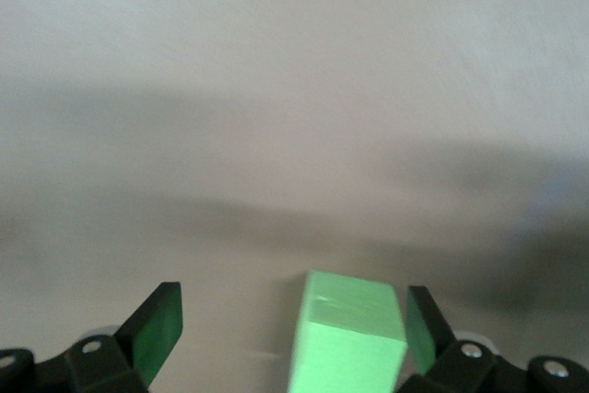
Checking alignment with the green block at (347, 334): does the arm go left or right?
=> right
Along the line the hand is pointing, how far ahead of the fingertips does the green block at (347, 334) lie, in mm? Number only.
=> 57
